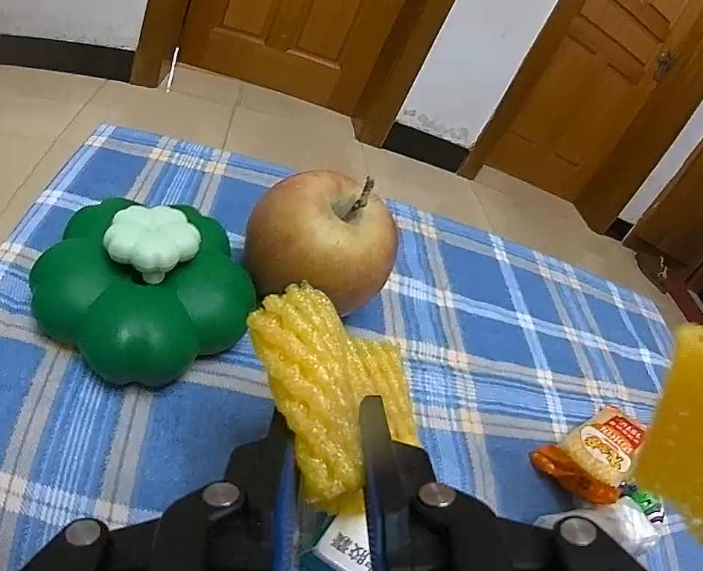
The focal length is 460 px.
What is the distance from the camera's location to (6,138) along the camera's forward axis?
990mm

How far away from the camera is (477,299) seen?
0.29 m

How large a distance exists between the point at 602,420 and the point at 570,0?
1.71m

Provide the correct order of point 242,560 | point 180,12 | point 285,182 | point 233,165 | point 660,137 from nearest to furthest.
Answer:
point 242,560, point 285,182, point 233,165, point 180,12, point 660,137

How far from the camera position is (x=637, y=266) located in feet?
7.01

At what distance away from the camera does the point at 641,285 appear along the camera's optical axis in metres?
1.97

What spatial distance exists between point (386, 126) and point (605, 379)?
1.53 m

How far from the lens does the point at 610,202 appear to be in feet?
6.79

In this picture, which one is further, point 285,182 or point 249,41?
point 249,41

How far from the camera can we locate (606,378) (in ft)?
0.95

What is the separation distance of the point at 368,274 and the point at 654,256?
2.65m

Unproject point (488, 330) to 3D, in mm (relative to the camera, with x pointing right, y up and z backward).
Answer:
(84, -28, -271)

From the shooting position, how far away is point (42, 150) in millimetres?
1017

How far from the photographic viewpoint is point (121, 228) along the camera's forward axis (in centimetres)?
15.9

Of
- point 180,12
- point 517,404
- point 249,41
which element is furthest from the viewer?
point 249,41

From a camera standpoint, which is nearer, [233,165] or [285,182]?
[285,182]

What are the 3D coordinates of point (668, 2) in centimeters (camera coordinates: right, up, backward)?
(148.5, 131.2, -143.7)

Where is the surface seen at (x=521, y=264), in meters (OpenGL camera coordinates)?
(0.135, 0.017, -0.346)

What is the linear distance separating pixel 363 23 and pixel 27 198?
4.347 feet

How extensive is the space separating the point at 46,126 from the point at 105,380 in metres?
1.34

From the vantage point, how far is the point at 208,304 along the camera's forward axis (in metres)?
0.17

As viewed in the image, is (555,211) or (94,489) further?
(555,211)

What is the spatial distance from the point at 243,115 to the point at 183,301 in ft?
4.94
